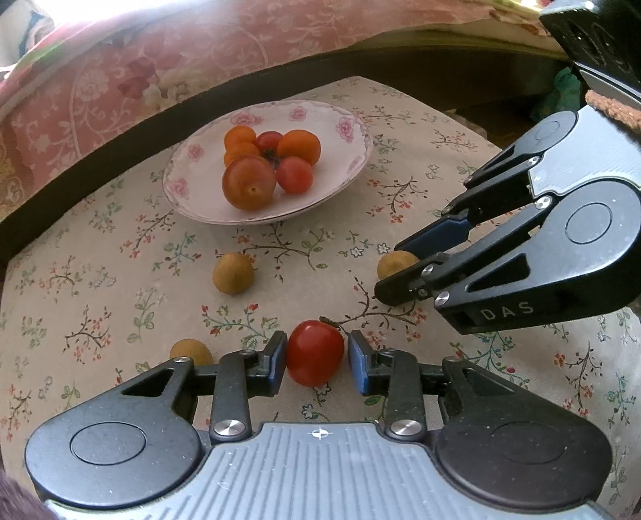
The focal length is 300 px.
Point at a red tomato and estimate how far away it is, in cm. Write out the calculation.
Location: (315, 352)
Edge pixels: (288, 343), (339, 364)
Apparent span = √((339 − 288)² + (364 − 343)²) = 55 px
Actual span ≈ 2.4 cm
Distance = focal length × actual span ÷ apparent span = 300 × 2.4 ÷ 55 = 13.1 cm
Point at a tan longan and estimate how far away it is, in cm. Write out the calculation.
Location: (395, 264)
Edge pixels: (376, 270), (412, 253)
Apparent span = √((412 − 376)² + (270 − 253)²) = 40 px
Actual span ≈ 2.1 cm
Distance = focal length × actual span ÷ apparent span = 300 × 2.1 ÷ 40 = 15.8 cm
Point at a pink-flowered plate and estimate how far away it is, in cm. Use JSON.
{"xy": [200, 173], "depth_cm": 22.0}
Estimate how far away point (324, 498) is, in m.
0.041
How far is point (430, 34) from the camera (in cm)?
32.3
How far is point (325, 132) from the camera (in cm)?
23.3
